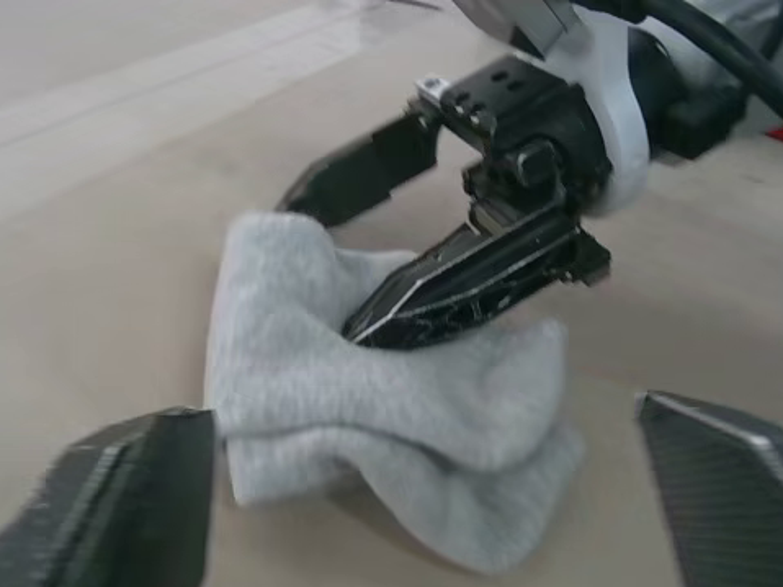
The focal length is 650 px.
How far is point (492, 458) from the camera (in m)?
0.17
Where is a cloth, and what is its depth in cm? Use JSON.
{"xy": [451, 429], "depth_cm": 16.6}
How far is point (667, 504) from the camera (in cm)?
9.4
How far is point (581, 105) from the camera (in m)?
0.19
